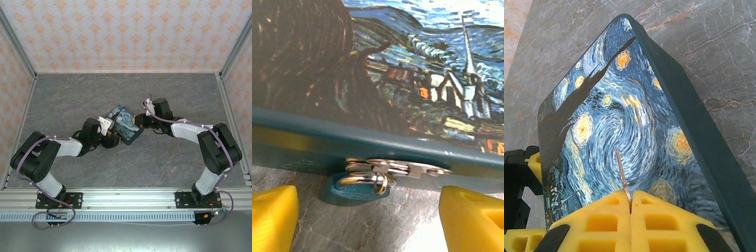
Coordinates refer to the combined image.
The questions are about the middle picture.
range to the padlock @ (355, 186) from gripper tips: 17mm
